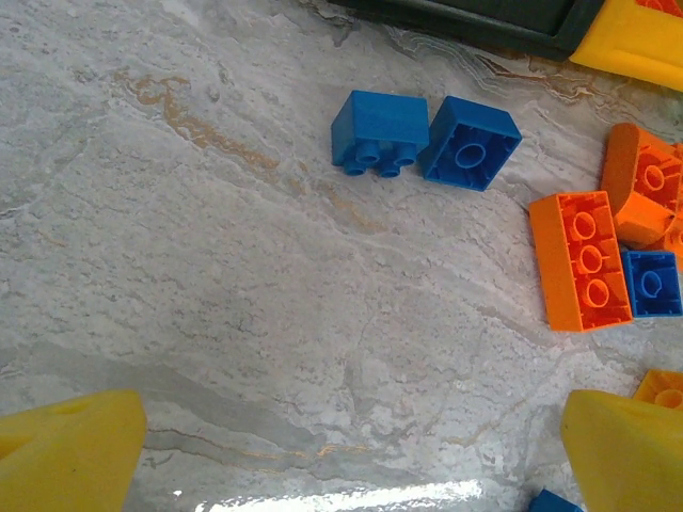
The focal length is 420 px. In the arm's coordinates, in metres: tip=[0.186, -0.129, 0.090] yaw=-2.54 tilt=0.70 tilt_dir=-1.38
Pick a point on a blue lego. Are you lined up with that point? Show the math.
Blue lego: pixel (380, 130)
Going straight down, the gripper lands at: (290, 379)
Offset right in the image ≈ 0.027 m
Offset up in the image ≈ 0.093 m
Image right, in the arm's axes = (cos(yaw), sin(yaw)) = (cos(-2.54), sin(-2.54)) = (-0.824, -0.566)
Image up, in the arm's axes = (-sin(yaw), cos(yaw)) = (0.566, -0.824)
Move = offset right × image right + offset up × image up = 0.027 × (-0.824, -0.566) + 0.093 × (0.566, -0.824) = (0.030, -0.092) m
New position = tip + move = (0.186, -0.129) + (0.030, -0.092) = (0.216, -0.221) m
Length of the move = √(0.030² + (-0.092)²) = 0.097 m
Lined up (within 0.02 m)? 0.097 ≥ 0.02, so no
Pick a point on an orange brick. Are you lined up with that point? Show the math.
Orange brick: pixel (577, 248)
Going straight down, the gripper lands at: (290, 379)
Offset right in the image ≈ 0.130 m
Offset up in the image ≈ 0.057 m
Image right, in the arm's axes = (cos(yaw), sin(yaw)) = (cos(-2.54), sin(-2.54)) = (-0.824, -0.566)
Image up, in the arm's axes = (-sin(yaw), cos(yaw)) = (0.566, -0.824)
Move = offset right × image right + offset up × image up = 0.130 × (-0.824, -0.566) + 0.057 × (0.566, -0.824) = (-0.075, -0.121) m
New position = tip + move = (0.186, -0.129) + (-0.075, -0.121) = (0.111, -0.250) m
Length of the move = √((-0.075)² + (-0.121)²) = 0.142 m
Lined up (within 0.02 m)? 0.142 ≥ 0.02, so no
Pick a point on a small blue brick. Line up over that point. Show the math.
Small blue brick: pixel (651, 272)
Going straight down, the gripper lands at: (290, 379)
Offset right in the image ≈ 0.172 m
Offset up in the image ≈ 0.047 m
Image right, in the arm's axes = (cos(yaw), sin(yaw)) = (cos(-2.54), sin(-2.54)) = (-0.824, -0.566)
Image up, in the arm's axes = (-sin(yaw), cos(yaw)) = (0.566, -0.824)
Move = offset right × image right + offset up × image up = 0.172 × (-0.824, -0.566) + 0.047 × (0.566, -0.824) = (-0.115, -0.136) m
New position = tip + move = (0.186, -0.129) + (-0.115, -0.136) = (0.071, -0.265) m
Length of the move = √((-0.115)² + (-0.136)²) = 0.178 m
Lined up before moving (within 0.02 m)? 0.178 ≥ 0.02, so no
